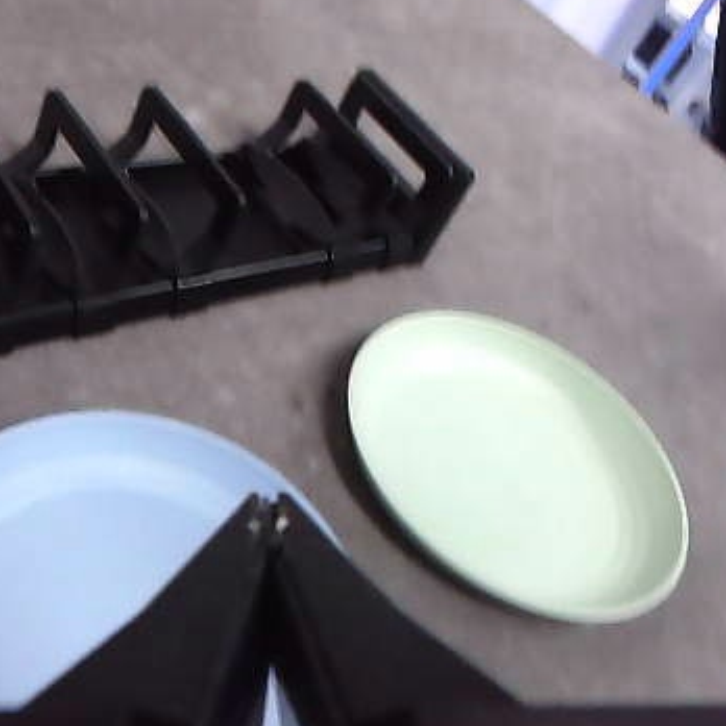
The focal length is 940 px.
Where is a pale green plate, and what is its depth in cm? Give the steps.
Position in the image: (514, 464)
Edge pixels: (364, 347), (673, 587)
Size in pixels = √((673 − 364)² + (587 − 347)²) = 391 px
Real size ≈ 20.2 cm
Depth = focal length × real size / size in pixels = 940 × 20.2 / 391 = 48.6 cm
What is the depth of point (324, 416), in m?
0.51
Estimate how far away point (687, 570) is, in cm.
52.5
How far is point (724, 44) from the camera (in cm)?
155.0
